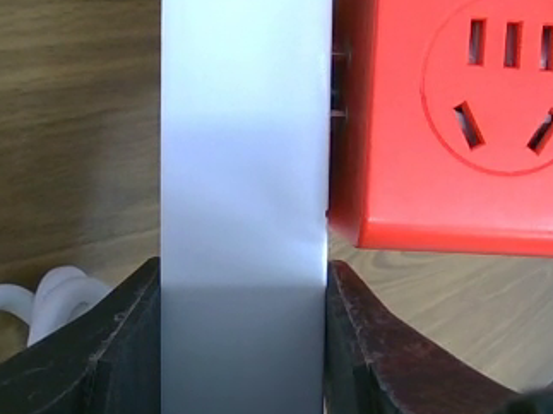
depth of the white socket at <245, 36> ... 12 centimeters
measured distance pixel <153, 284> to the white socket at <245, 36> ... 5 centimeters
pixel <274, 132> depth value ... 12 centimeters
lens-to-pixel <153, 284> distance ... 13 centimeters
direct distance pixel <274, 132>–pixel <509, 230> ... 4 centimeters
depth offset pixel <497, 363> relative to pixel <509, 230> ... 34 centimeters
distance from camera to pixel <14, 255> ... 17 centimeters
pixel <288, 207> distance from lens ... 12 centimeters
